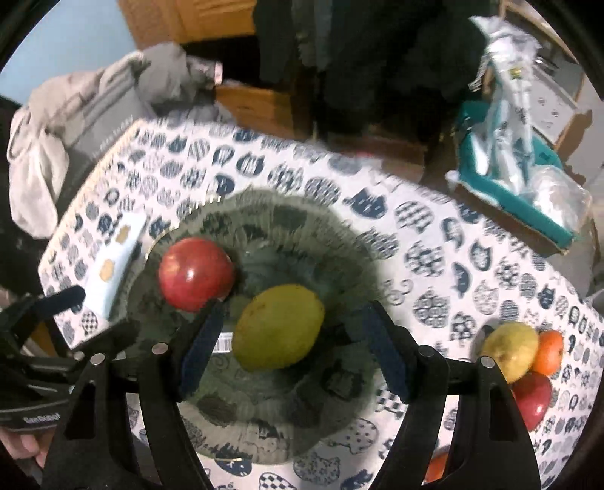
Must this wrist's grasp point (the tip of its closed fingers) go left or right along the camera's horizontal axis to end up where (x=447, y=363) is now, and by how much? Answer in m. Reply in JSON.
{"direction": "right", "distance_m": 0.054}

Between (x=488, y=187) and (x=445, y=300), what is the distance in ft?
0.82

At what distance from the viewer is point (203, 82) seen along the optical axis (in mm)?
594

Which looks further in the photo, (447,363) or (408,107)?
(408,107)

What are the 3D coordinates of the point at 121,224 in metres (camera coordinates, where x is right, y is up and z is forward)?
(-0.256, 0.029, 0.281)

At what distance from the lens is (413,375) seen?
0.06 metres

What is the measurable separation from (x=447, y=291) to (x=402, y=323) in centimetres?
5.6

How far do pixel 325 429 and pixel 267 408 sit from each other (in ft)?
0.19

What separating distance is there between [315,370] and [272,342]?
2.56 inches

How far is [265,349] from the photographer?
14.9 cm

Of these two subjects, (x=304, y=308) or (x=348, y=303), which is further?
(x=348, y=303)

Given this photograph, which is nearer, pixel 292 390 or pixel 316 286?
pixel 292 390

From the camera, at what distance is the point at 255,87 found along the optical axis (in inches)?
25.13

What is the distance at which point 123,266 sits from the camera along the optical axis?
252 mm

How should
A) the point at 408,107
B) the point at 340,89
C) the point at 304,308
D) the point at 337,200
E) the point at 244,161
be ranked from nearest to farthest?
the point at 304,308 < the point at 337,200 < the point at 244,161 < the point at 340,89 < the point at 408,107

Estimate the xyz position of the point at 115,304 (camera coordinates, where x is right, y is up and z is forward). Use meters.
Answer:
(-0.235, -0.080, 0.236)

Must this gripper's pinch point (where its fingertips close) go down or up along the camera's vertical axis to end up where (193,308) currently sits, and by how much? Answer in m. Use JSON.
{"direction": "down", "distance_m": 0.020}

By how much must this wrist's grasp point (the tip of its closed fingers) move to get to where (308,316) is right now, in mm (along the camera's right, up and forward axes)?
(11, -15, 30)

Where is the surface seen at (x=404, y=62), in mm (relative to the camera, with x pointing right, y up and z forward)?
(228, 370, 325)

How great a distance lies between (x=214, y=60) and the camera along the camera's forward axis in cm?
64.1

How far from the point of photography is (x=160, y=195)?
0.982ft

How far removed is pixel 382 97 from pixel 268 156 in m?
0.35

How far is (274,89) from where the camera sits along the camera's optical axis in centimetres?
60.8

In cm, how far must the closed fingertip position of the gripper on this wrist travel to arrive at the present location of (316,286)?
9.5

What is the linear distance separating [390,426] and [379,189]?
0.790ft

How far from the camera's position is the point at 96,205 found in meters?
0.30

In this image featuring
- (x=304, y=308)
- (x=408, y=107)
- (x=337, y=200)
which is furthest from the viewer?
(x=408, y=107)
